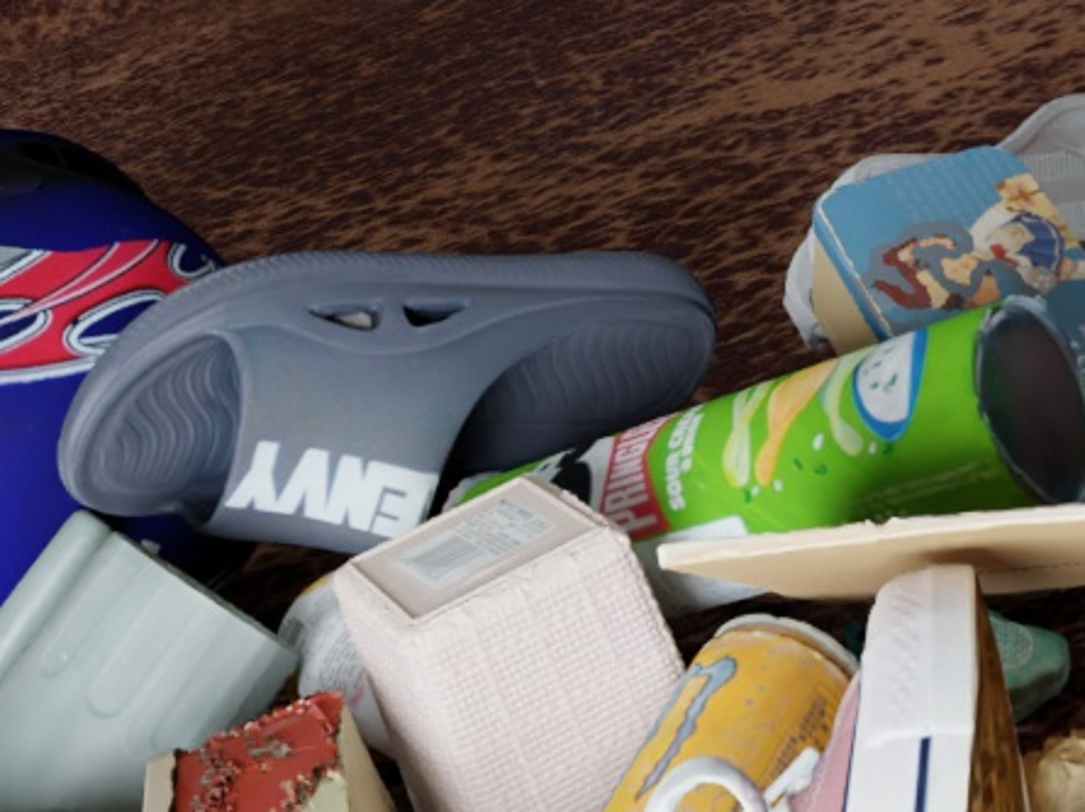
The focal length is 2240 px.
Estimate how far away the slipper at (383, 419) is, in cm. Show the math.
Opposite edges: (75, 398), (691, 398)
True size across the view: about 23.0 cm
Apparent size = 691 - 75 = 616 px
Depth = focal length * true size / apparent size = 2240 * 23.0 / 616 = 83.6 cm
